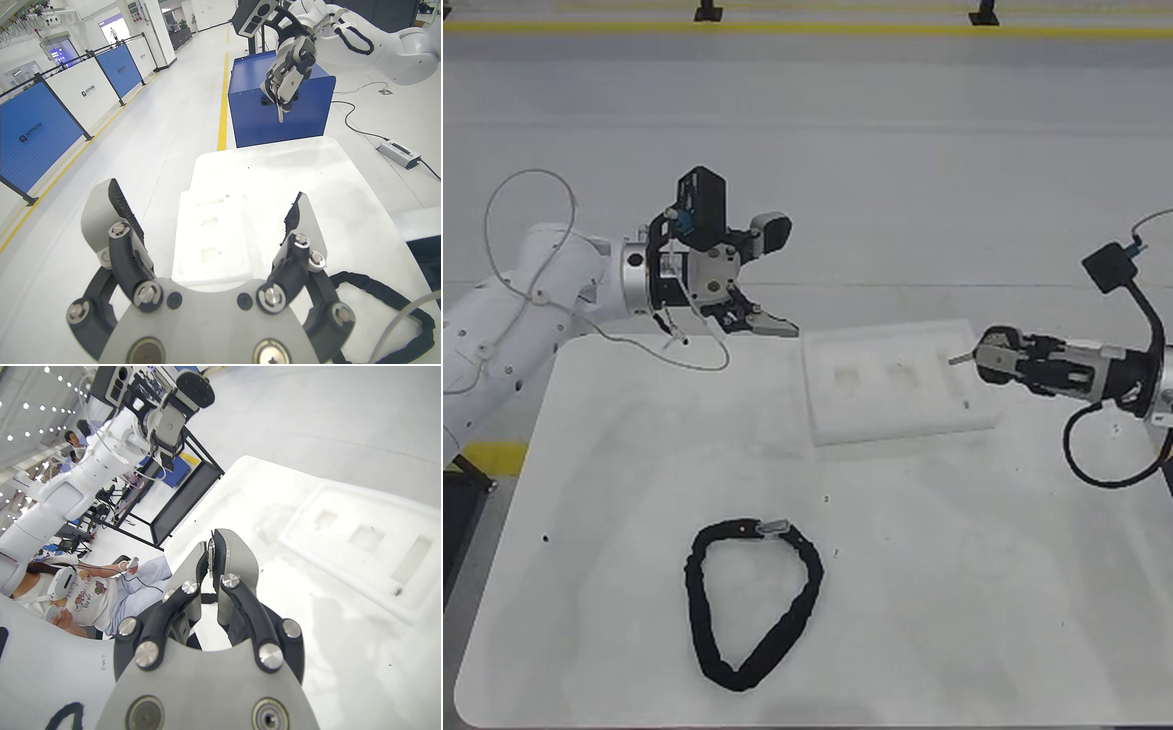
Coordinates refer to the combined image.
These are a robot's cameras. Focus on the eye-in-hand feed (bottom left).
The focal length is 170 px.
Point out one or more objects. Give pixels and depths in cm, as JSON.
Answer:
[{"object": "white table", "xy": [310, 608], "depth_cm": 36.0}]

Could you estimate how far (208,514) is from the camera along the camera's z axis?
72.4 centimetres

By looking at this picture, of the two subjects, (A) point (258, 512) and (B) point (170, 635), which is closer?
(B) point (170, 635)

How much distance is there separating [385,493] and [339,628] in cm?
29.0

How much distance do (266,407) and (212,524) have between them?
1897 mm

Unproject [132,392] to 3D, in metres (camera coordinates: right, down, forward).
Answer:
(-0.144, -0.252, 0.262)

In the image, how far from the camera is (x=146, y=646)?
57mm

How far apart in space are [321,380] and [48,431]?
6.407 m

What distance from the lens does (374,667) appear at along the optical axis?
25.6 cm

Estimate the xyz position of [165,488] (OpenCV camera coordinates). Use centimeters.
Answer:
(-80.4, -81.2, 256.1)

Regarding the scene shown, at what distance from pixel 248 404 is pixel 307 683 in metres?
2.672

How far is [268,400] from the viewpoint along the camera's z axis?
71.25 inches

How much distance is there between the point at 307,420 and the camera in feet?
4.376

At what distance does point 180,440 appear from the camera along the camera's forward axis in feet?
1.031

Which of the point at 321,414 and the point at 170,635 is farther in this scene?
the point at 321,414

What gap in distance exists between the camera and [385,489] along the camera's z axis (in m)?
0.810

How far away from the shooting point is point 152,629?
6.4cm

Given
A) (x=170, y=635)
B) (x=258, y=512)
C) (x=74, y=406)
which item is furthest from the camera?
(x=74, y=406)
